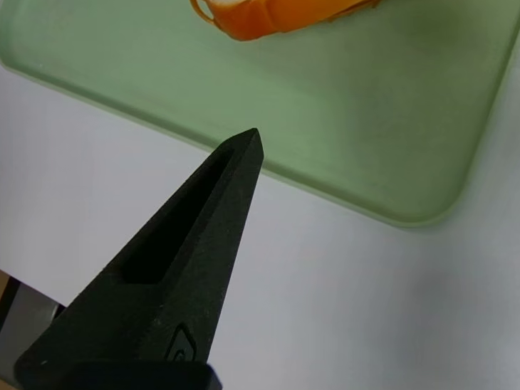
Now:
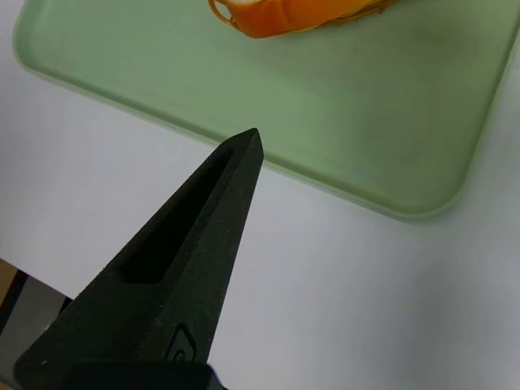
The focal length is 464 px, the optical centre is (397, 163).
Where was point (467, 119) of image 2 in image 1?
[467, 120]
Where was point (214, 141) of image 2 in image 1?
[205, 146]
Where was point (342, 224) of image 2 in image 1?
[337, 231]
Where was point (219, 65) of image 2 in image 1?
[206, 63]
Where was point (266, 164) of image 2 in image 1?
[263, 168]
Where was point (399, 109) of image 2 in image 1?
[396, 110]
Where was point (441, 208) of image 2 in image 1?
[440, 214]
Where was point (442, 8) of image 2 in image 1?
[440, 2]
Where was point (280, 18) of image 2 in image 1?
[264, 19]
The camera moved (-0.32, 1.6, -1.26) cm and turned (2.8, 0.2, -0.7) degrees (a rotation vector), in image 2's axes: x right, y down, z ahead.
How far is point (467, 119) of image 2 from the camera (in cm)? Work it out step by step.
Same point in image 1: (467, 120)
Lens distortion: small
Corrected for the turn = (467, 120) rotated by (-2.8, -0.2, 0.7) degrees = (465, 144)
Shift in y = 144 − 119 = 25 px
Pixels from centre = 144 − 163 = -19 px
Depth = (focal length × move down − pixels from centre × move ahead) ÷ shift = (464 × 1.6 − (-19) × (-1.26)) ÷ 25 = (742.4 − 23.94) ÷ 25 = 718.46 ÷ 25 = 28.7 cm
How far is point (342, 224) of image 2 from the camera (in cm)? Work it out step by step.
Same point in image 1: (337, 231)
Lens distortion: small
Corrected for the turn = (337, 231) rotated by (-2.8, -0.2, 0.7) degrees = (334, 254)
Shift in y = 254 − 224 = 30 px
Pixels from centre = 254 − 163 = 91 px
Depth = (focal length × move down − pixels from centre × move ahead) ÷ shift = (464 × 1.6 − 91 × (-1.26)) ÷ 30 = (742.4 − (-114.66)) ÷ 30 = 857.06 ÷ 30 = 28.6 cm
